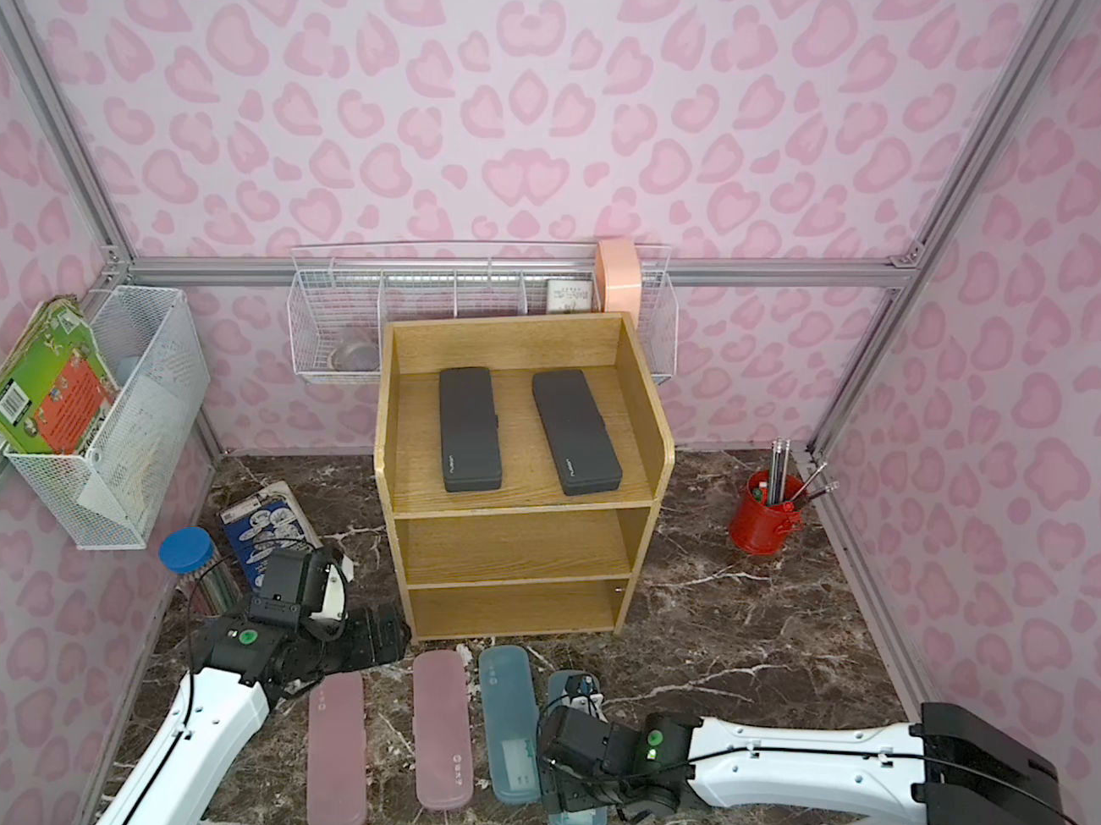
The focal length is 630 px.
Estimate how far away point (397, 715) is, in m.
0.904
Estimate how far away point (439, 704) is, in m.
0.902
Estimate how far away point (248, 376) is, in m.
1.149
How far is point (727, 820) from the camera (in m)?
0.813
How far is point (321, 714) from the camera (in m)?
0.895
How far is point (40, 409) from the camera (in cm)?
71.5
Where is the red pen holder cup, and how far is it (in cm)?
(766, 514), 102.7 cm
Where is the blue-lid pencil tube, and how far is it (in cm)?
(206, 585), 87.5 cm
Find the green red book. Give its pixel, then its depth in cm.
(52, 389), 73.3 cm
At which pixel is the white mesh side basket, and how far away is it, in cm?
(109, 494), 73.6 cm
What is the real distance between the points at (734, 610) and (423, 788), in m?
0.550
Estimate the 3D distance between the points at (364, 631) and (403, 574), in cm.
13.1
